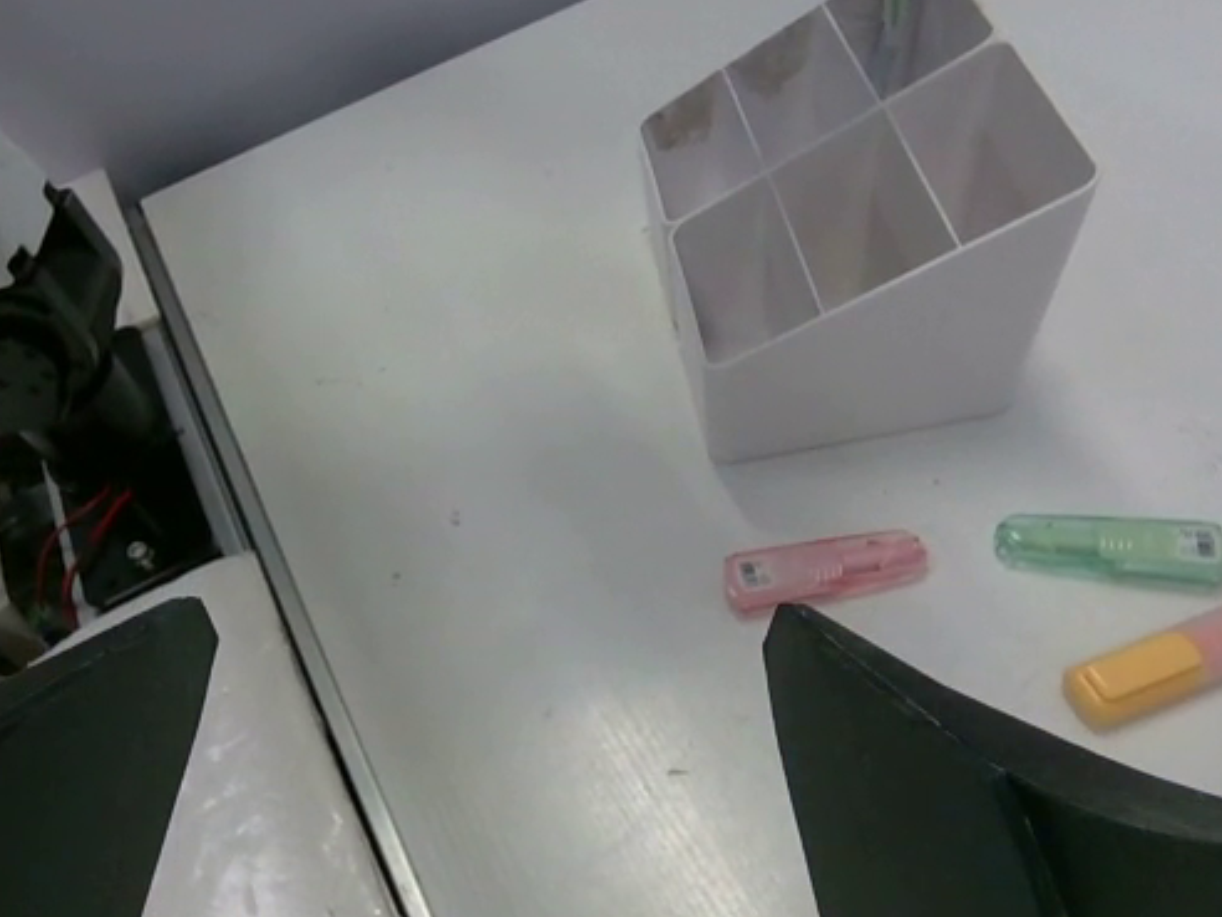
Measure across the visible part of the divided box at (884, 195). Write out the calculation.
Physical size: about 18.5 cm
Edges: (657, 240), (1088, 156)
Size in the image = sqrt((1088 - 657)^2 + (240 - 156)^2) = 439 px
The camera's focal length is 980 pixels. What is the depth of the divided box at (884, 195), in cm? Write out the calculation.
Depth = focal length * physical size / size in the image = 980 * 18.5 / 439 = 41.3 cm
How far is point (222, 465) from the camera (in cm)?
52.9
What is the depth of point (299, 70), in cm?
73.8
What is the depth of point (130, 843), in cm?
12.1
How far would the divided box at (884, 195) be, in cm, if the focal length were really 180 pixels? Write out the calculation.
Depth = focal length * physical size / size in the image = 180 * 18.5 / 439 = 7.6 cm
